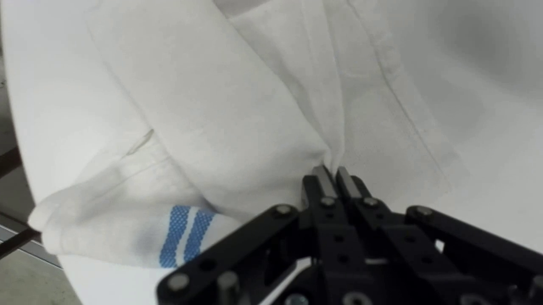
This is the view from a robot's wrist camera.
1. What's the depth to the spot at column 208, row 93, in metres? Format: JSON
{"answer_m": 0.173}
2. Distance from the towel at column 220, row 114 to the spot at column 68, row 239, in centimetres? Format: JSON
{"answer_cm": 11.2}
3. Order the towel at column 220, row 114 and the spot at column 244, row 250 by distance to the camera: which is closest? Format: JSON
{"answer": "spot at column 244, row 250"}
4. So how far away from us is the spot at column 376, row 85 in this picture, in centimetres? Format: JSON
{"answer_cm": 17.8}
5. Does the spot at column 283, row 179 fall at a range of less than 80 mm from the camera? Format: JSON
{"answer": false}
